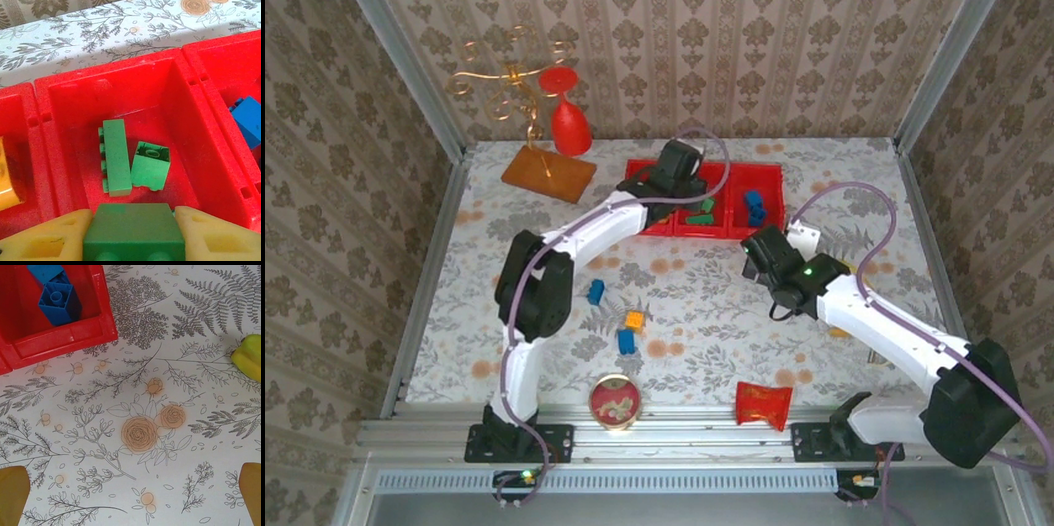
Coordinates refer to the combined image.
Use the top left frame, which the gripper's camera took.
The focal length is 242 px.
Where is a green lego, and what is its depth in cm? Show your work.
Pixel: (134, 241)
Edge pixels: (83, 242), (184, 242)
Apparent span = 184 - 83 = 101 px
Physical span ~ 2.9 cm
Depth = focal length * physical span / apparent span = 242 * 2.9 / 101 = 6.9 cm
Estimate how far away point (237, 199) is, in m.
0.156
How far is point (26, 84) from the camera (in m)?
0.179
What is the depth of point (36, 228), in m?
0.076
